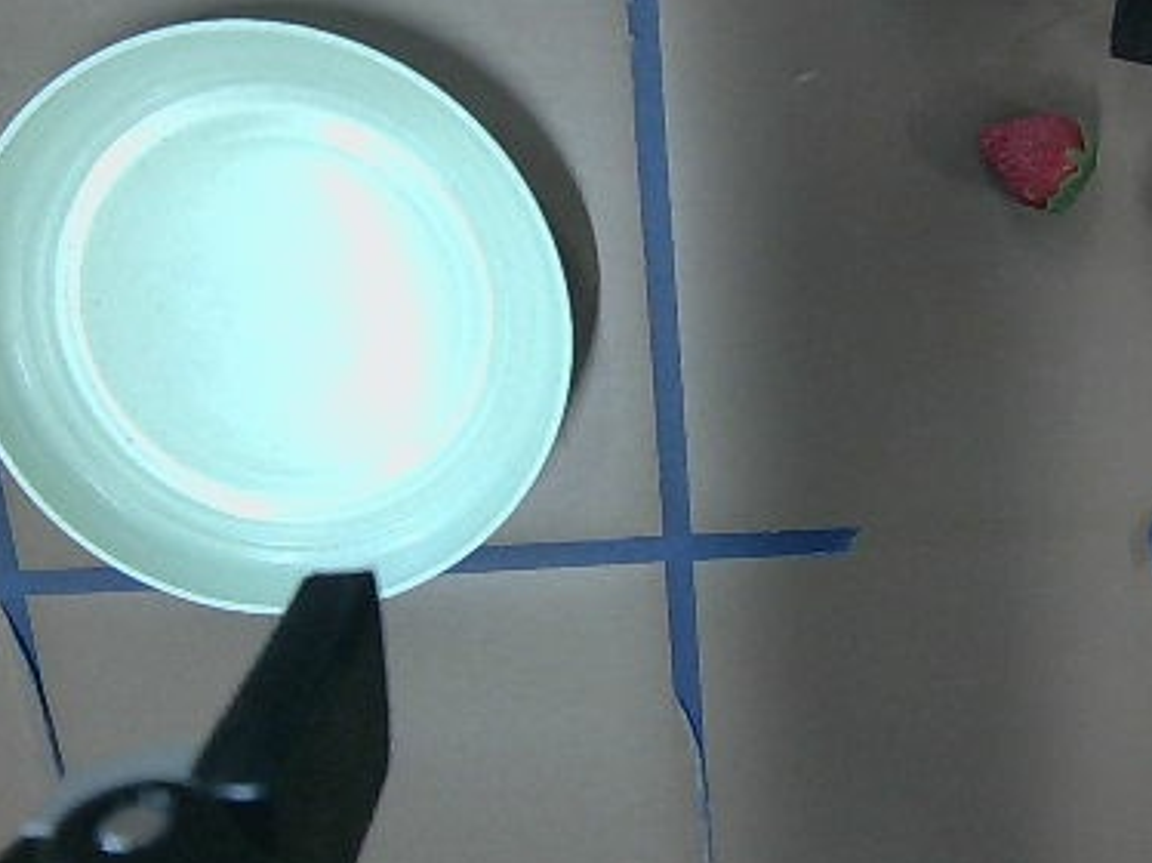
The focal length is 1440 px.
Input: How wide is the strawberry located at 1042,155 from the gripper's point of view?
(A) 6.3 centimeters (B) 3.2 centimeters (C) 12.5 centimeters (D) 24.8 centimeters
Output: (B) 3.2 centimeters
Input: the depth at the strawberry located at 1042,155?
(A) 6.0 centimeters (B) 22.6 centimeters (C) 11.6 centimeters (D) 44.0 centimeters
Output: (D) 44.0 centimeters
